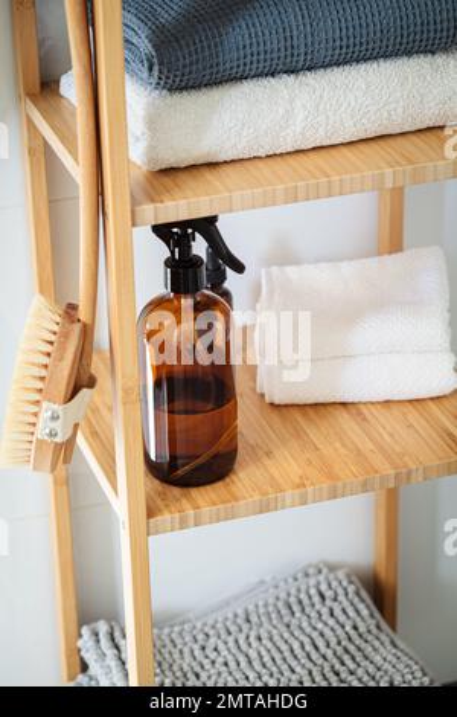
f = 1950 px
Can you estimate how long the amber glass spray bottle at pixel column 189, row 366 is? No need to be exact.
about 22 centimetres
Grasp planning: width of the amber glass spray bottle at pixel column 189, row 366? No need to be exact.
about 8 centimetres
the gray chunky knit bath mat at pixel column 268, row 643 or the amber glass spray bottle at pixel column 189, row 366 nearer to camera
the amber glass spray bottle
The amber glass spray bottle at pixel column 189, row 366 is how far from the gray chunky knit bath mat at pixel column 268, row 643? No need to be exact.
about 47 centimetres
